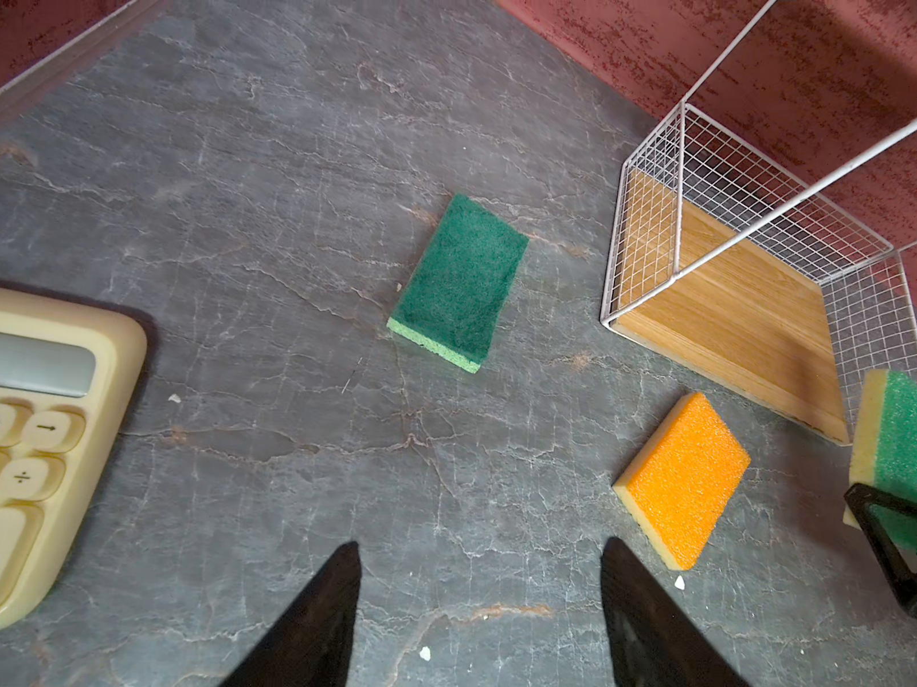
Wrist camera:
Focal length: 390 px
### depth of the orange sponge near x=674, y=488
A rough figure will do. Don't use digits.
Two hundred eighty-six millimetres.

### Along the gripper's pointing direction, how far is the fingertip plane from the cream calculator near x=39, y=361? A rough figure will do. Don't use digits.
Ninety-six millimetres.

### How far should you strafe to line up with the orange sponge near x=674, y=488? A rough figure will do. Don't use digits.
One hundred forty-six millimetres to the right.

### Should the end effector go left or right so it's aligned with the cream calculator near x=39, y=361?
Left.

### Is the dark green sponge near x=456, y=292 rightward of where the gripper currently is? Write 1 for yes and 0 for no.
0

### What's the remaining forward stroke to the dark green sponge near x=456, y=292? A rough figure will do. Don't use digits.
One hundred ninety-seven millimetres.

